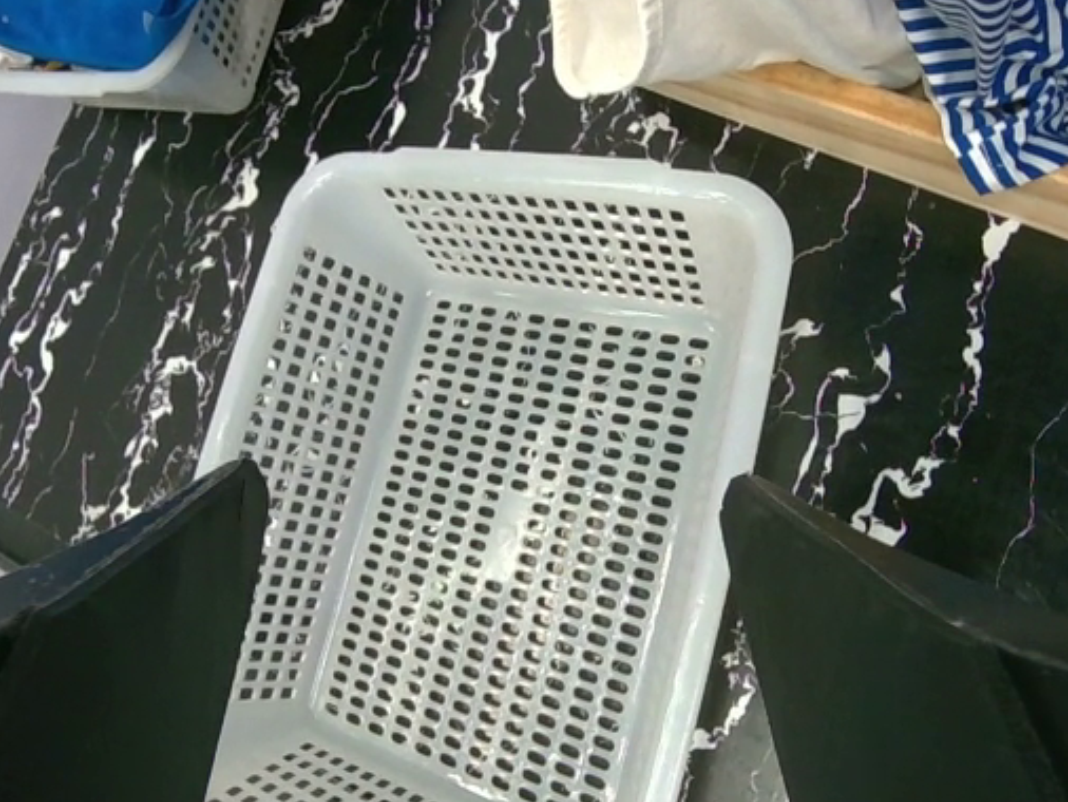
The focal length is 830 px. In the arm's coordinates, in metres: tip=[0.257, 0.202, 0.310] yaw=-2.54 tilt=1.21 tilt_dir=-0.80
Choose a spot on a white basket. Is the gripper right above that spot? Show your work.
White basket: pixel (497, 383)
Going straight down, the gripper lands at: (700, 573)
Offset right in the image ≈ -0.126 m
Offset up in the image ≈ 0.120 m
Image right, in the arm's axes = (cos(yaw), sin(yaw)) = (cos(-2.54), sin(-2.54)) = (-0.824, -0.566)
Image up, in the arm's axes = (-sin(yaw), cos(yaw)) = (0.566, -0.824)
Move = offset right × image right + offset up × image up = -0.126 × (-0.824, -0.566) + 0.120 × (0.566, -0.824) = (0.172, -0.028) m
New position = tip + move = (0.257, 0.202) + (0.172, -0.028) = (0.429, 0.174) m
Distance to move = √(0.172² + (-0.028)²) = 0.174 m
Lined up (within 0.02 m)? 0.174 ≥ 0.02, so no
